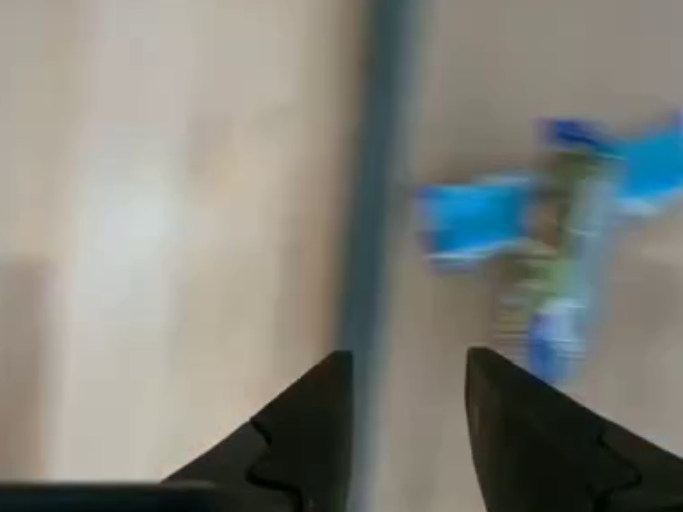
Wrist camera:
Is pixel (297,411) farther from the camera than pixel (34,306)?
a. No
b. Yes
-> a.
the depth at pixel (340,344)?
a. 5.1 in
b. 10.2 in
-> b.
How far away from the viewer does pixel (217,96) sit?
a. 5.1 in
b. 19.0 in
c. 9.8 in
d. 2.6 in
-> c.
